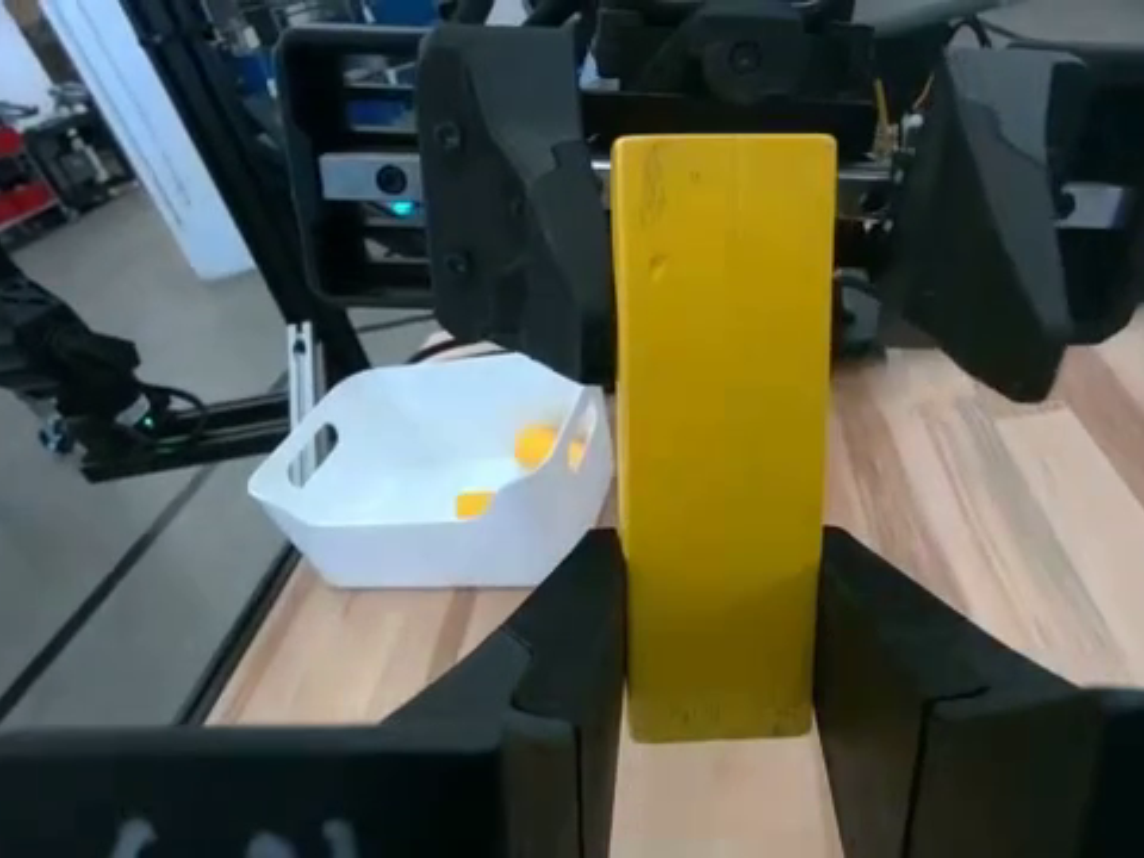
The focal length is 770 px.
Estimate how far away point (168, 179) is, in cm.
361.2
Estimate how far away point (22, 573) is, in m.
2.29
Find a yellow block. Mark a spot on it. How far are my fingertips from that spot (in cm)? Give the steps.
Where the fingertips would meet: at (696, 566), depth ≈ 10.9 cm
Yellow block: at (718, 199), depth ≈ 8.6 cm
Ahead = object depth − fingertip depth = 8.6 − 10.9 = -2.3 cm
Right of the fingertips ≈ 0.0 cm
Down from the fingertips ≈ -4.5 cm
Distance = √(ahead² + right² + down²) = √((-2.3)² + 0.0² + (-4.5)²) = 5.1 cm
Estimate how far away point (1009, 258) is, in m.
0.12
